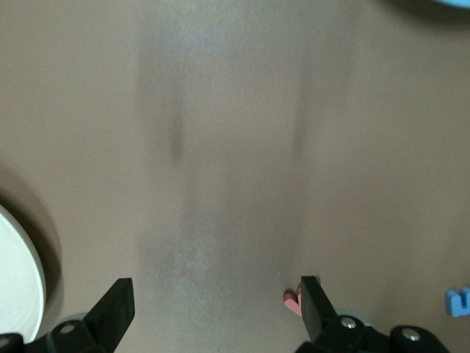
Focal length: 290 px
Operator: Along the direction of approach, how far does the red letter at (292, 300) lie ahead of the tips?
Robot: 86 mm from the fingertips.
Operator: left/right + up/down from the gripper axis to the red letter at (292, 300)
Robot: Move 62 mm to the right and 62 mm down.
